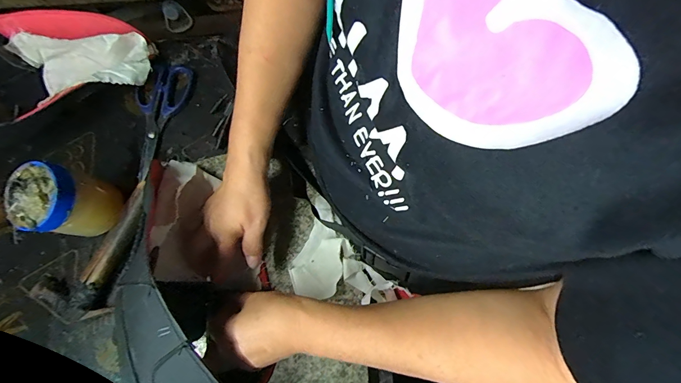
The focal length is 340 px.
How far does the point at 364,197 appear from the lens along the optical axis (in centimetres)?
28.7

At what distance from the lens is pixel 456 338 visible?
0.26 meters

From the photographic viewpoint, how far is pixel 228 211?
0.35m

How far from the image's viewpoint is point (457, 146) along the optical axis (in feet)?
0.54

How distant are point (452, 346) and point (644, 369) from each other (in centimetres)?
11.7

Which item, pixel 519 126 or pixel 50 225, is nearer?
pixel 519 126

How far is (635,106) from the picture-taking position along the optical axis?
0.11 metres

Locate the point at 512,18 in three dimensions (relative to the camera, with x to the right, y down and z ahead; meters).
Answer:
(0.069, -0.069, 0.138)

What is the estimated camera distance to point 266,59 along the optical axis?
31.9cm

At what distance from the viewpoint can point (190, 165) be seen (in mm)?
423

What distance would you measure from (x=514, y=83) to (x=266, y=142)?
24.8 cm

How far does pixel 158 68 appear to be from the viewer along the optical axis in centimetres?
49.6

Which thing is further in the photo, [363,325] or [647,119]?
[363,325]

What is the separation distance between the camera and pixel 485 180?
6.24 inches

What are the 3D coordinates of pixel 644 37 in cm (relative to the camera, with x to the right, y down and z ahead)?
(9.3, -4.7, 10.5)

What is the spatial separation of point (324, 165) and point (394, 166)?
9.6 centimetres

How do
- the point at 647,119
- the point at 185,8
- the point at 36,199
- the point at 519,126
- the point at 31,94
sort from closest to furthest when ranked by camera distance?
the point at 647,119
the point at 519,126
the point at 36,199
the point at 31,94
the point at 185,8

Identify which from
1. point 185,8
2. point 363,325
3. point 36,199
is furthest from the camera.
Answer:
point 185,8

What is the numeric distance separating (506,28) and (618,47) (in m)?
0.04

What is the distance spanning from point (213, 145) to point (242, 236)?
0.17 meters

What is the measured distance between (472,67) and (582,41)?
0.05 m

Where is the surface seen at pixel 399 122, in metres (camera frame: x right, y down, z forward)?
(0.035, -0.041, 0.203)

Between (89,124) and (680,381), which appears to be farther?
(89,124)
